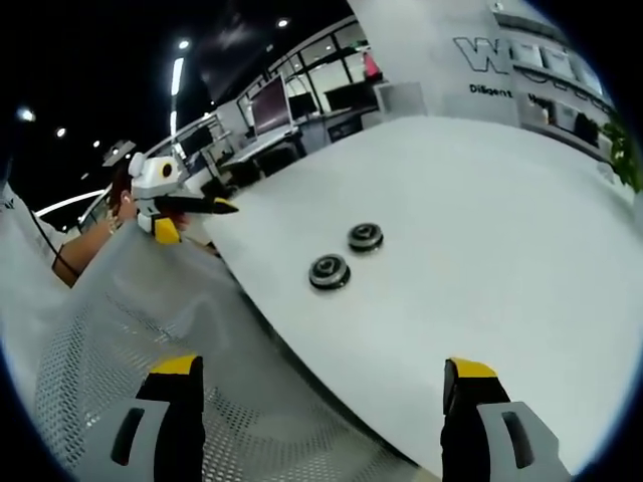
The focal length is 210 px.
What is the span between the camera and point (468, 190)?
0.29 metres

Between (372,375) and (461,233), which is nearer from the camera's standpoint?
(372,375)

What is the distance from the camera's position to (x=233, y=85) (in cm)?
61.1

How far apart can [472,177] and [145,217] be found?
21.07 inches

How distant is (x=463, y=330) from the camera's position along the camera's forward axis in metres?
0.14

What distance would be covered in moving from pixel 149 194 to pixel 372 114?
2.25m

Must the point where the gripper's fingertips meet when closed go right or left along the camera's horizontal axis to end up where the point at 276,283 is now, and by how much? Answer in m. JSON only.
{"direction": "left", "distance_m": 0.064}

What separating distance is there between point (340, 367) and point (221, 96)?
3.574ft

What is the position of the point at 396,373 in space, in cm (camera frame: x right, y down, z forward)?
(5.7, 9.4, 14.2)

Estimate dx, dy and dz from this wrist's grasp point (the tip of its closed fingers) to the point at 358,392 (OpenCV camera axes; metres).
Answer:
(0.023, 0.047, 0.015)

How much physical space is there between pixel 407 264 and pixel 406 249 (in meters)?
0.03

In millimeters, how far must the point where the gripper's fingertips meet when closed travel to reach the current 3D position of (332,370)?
51

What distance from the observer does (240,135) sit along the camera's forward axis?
3.88 metres

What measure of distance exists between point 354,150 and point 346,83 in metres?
3.27

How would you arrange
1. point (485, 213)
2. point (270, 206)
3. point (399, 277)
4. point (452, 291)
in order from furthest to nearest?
point (270, 206) → point (485, 213) → point (399, 277) → point (452, 291)

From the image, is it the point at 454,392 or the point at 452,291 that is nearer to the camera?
the point at 454,392

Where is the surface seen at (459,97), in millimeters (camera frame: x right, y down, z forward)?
(849, -982, 850)

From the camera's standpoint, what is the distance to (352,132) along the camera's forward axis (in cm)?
207.7

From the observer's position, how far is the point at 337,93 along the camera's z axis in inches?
104.80

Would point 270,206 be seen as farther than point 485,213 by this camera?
Yes

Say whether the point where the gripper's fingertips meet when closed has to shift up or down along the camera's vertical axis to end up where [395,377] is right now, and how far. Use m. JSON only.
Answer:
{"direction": "down", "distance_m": 0.035}

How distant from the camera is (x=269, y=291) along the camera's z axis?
256 millimetres

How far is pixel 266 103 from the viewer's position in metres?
0.70

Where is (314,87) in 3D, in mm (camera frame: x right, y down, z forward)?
(-172, -3096, 3057)

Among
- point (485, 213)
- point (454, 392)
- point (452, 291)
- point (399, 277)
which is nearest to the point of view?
point (454, 392)

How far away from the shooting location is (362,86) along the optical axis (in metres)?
2.31

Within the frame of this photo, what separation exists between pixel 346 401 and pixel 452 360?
0.09 meters
